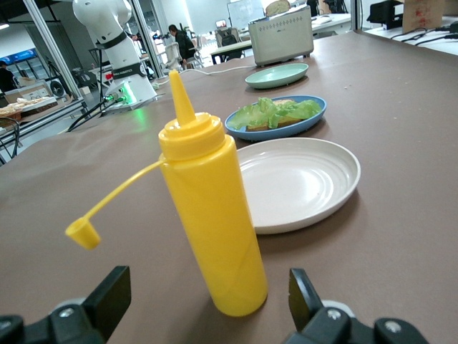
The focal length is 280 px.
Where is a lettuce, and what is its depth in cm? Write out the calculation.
Position in the image: (268, 112)
Edge pixels: (235, 113), (318, 112)
Size in the image = √((318 − 235)² + (113 − 112)²) = 83 px
True size ≈ 15.4 cm
Distance = focal length × true size / size in the image = 280 × 15.4 / 83 = 52.0 cm
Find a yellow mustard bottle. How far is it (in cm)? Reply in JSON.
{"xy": [199, 166], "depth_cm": 14.7}
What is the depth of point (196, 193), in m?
0.155
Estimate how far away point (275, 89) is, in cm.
79.7
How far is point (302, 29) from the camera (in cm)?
109.2
